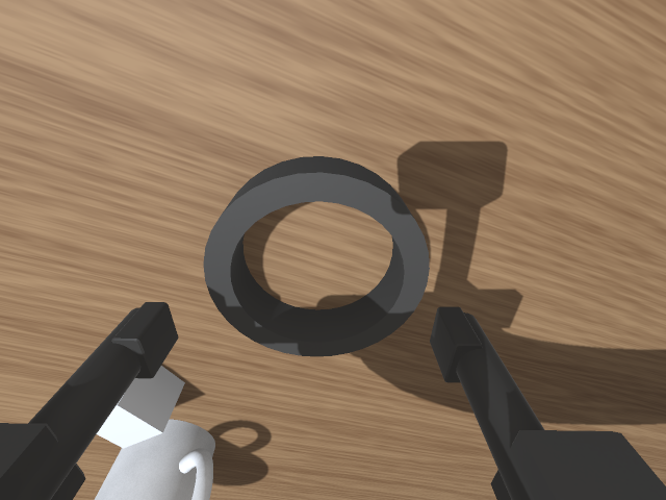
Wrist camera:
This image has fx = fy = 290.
Query: Depth estimate for the block located at column 143, row 409, please.
Result: 16.8 cm
Query: Depth estimate for the spot at pixel column 26, row 171, please.
Result: 12.5 cm
Query: Depth estimate for the spot at pixel column 161, row 247, please.
Result: 14.6 cm
